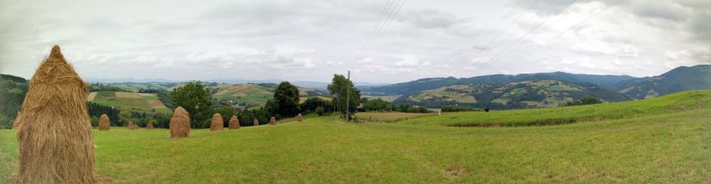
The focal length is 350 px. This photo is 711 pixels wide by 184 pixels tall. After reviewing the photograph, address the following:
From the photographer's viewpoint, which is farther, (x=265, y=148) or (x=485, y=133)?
(x=485, y=133)

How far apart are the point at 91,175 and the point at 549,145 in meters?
20.5

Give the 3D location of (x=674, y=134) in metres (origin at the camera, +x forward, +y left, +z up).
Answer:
(16.59, -14.97, -2.00)

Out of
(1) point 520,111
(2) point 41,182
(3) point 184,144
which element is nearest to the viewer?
(2) point 41,182

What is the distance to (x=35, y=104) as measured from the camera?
1197 cm

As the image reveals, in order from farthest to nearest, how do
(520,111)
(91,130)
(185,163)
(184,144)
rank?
1. (520,111)
2. (184,144)
3. (185,163)
4. (91,130)

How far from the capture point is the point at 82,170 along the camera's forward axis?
12.2 metres

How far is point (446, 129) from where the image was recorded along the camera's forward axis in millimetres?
34312

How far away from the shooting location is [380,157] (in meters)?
19.0

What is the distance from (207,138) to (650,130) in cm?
3099

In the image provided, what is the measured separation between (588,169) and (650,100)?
32.3m

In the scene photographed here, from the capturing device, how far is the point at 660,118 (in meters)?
26.1

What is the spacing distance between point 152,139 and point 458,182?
26.1 m

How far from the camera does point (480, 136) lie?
1025 inches

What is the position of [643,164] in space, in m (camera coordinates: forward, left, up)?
(13.16, -10.71, -2.70)

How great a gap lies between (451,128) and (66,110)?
101 feet

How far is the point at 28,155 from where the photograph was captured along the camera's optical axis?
1159cm

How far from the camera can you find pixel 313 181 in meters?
14.1

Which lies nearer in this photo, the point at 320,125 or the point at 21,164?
the point at 21,164

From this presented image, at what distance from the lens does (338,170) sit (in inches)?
621

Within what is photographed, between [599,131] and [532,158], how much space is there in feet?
32.7

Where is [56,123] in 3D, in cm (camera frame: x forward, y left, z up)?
(1187, 1004, -105)

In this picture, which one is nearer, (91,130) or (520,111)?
(91,130)
